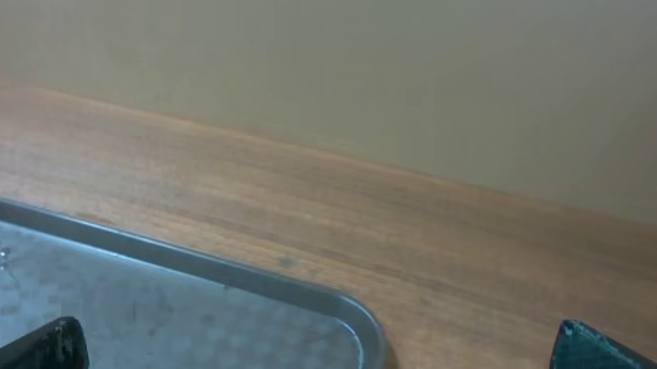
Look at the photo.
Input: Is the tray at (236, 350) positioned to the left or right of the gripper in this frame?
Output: Left
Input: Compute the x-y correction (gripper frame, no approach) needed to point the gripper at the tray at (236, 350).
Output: Left 5.8 centimeters, down 18.1 centimeters
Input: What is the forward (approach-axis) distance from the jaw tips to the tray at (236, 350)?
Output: 17.4 centimeters
